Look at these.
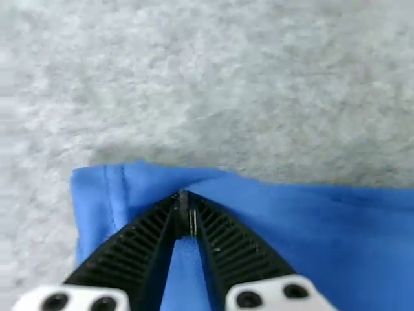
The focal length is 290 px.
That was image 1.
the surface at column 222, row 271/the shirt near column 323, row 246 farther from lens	the shirt near column 323, row 246
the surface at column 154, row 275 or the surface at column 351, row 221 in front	the surface at column 154, row 275
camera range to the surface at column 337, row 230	0.13 m
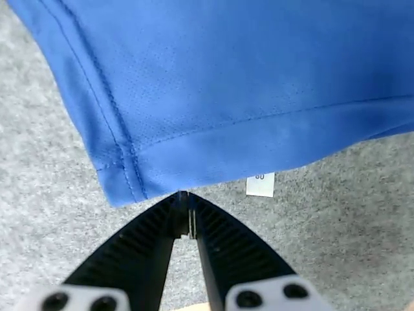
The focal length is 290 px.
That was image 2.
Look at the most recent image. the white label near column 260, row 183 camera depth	0.16 m
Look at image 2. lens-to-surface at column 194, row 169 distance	0.14 m
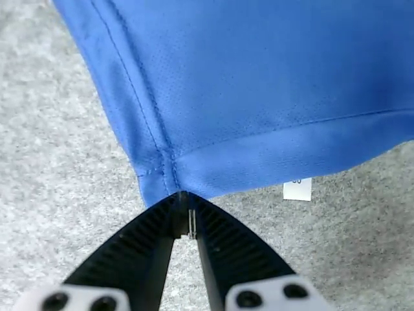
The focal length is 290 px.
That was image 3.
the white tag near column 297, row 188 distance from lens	0.16 m
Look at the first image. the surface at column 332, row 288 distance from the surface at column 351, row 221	0.03 m
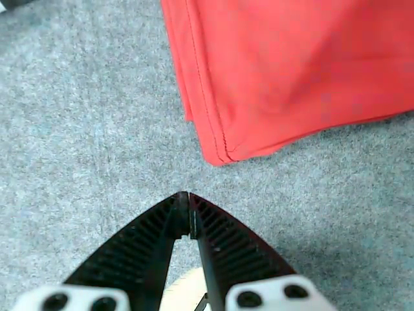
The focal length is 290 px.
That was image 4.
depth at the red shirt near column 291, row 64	0.19 m
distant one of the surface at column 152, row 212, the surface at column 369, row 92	the surface at column 369, row 92
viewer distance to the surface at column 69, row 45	0.22 m
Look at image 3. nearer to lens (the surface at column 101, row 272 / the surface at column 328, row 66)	the surface at column 101, row 272
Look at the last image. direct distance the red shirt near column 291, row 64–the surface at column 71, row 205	0.20 m
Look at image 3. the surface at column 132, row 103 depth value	0.13 m
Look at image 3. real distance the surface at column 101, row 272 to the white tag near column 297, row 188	0.11 m
